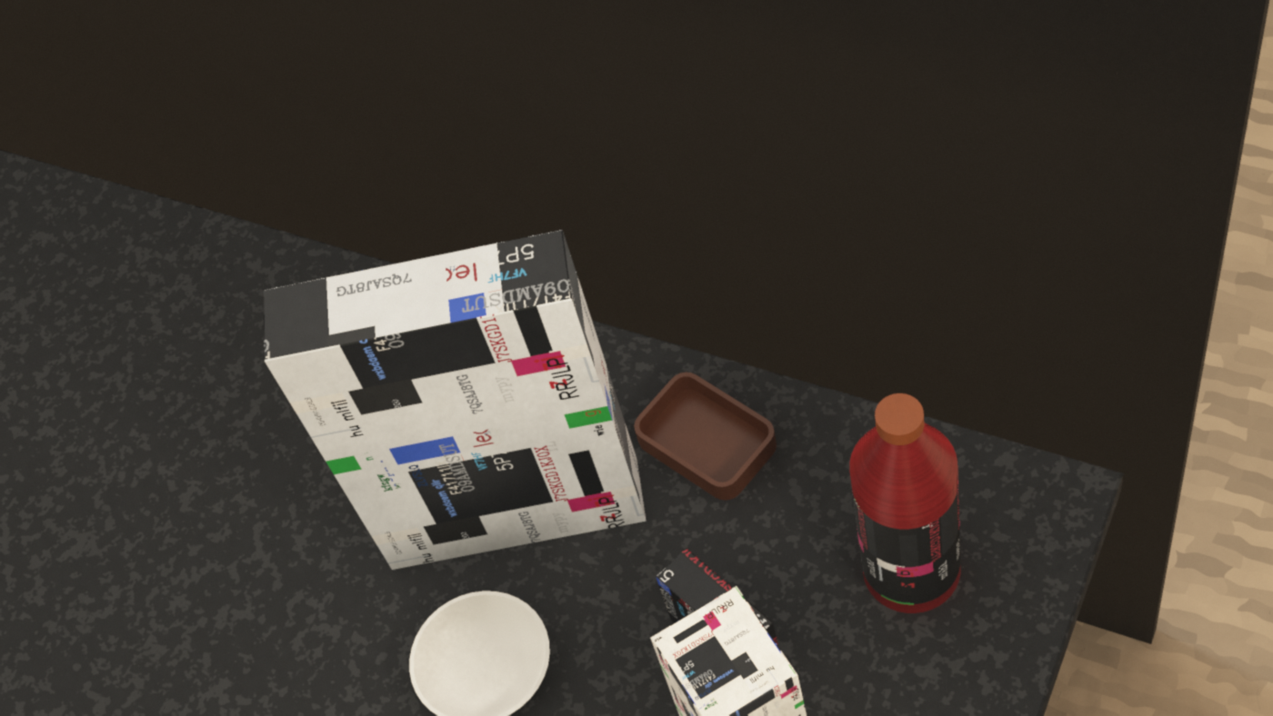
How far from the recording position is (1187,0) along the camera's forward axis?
1.314 m

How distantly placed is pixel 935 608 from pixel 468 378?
0.379 m

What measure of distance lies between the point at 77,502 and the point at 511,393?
455 millimetres

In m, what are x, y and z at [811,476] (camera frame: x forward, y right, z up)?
(1.408, 0.131, -0.089)

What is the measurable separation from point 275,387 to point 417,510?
0.239 m

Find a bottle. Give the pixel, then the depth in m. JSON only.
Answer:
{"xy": [907, 508], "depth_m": 1.206}

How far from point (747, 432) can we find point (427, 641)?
0.941 feet

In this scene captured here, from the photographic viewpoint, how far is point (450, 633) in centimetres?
137.6

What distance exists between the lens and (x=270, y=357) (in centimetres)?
117.2

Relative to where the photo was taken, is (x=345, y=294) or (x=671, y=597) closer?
(x=345, y=294)

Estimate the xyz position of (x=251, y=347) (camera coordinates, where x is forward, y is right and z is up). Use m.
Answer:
(1.554, -0.317, 0.009)

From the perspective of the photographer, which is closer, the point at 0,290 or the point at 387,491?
the point at 387,491

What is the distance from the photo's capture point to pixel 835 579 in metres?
1.361

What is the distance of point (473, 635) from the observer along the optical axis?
4.519ft

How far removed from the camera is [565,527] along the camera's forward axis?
55.16 inches

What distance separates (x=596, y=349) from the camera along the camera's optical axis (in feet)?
4.150

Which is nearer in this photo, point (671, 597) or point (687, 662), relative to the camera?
point (687, 662)

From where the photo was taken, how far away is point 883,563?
4.206 ft

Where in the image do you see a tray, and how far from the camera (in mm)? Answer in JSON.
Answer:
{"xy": [706, 435], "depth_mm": 1437}
